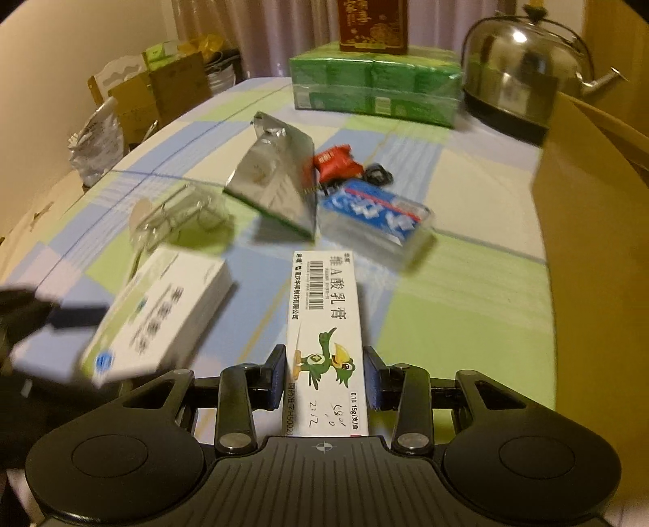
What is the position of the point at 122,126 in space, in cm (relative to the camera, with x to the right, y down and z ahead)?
(-82.0, -63.8, 92.8)

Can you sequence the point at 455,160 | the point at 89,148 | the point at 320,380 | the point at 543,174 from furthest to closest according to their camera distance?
the point at 89,148 > the point at 455,160 > the point at 543,174 > the point at 320,380

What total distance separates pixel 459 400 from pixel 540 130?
479mm

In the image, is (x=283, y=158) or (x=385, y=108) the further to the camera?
(x=385, y=108)

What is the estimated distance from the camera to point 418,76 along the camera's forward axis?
1.098 ft

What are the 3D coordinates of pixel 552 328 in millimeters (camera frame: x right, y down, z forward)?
(171, 35, 177)

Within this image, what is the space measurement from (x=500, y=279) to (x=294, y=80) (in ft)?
1.357

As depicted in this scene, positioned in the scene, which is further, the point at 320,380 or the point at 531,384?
the point at 531,384

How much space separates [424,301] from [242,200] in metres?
0.156

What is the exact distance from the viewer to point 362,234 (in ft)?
0.720

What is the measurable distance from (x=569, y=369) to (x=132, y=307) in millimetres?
292

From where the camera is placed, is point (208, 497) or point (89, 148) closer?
point (208, 497)

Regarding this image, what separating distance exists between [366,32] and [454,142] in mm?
225

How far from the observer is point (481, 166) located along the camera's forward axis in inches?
12.37

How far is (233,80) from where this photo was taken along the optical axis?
1266 millimetres

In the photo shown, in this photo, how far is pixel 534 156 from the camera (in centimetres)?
33.7

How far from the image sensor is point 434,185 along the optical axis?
291mm

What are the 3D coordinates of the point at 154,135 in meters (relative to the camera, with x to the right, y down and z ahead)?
(-0.313, -0.273, 0.458)

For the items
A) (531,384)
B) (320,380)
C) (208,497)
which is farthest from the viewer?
(531,384)

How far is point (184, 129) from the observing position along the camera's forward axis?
1.470 ft

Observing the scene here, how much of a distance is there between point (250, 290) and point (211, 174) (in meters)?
0.196

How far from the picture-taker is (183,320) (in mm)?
174

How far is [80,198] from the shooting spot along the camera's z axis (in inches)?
14.12
